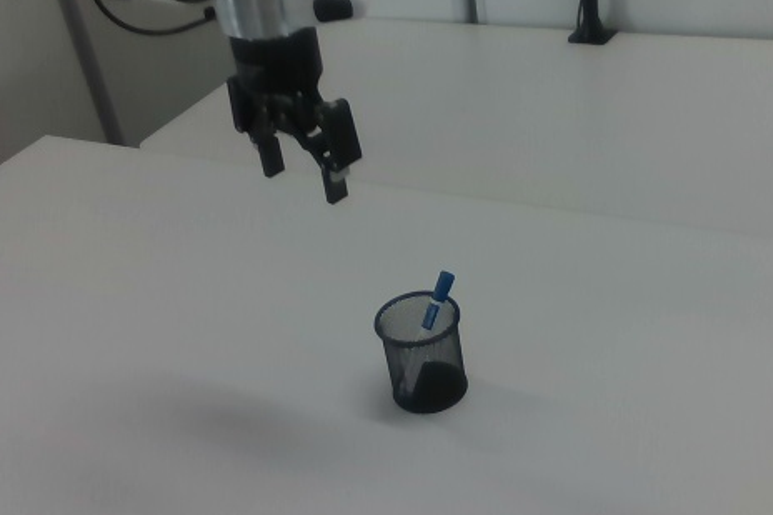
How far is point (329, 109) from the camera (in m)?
0.87
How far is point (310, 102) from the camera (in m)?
0.89
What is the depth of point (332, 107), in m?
0.87
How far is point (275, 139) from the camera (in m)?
0.98
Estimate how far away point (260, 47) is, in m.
0.85
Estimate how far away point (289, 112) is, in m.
0.90
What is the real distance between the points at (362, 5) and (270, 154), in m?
0.20
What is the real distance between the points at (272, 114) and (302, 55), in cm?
8.1
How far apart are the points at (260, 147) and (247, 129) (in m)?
0.02
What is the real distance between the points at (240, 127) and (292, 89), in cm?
11.9
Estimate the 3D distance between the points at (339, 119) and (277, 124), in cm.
8.0
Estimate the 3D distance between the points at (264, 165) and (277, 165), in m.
0.02
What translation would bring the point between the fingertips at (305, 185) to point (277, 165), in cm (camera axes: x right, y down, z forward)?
-3.1, -2.1, 2.4
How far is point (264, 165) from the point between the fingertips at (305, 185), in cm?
4.8
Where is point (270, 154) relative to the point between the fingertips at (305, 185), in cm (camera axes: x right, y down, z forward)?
-3.6, -3.1, 1.2
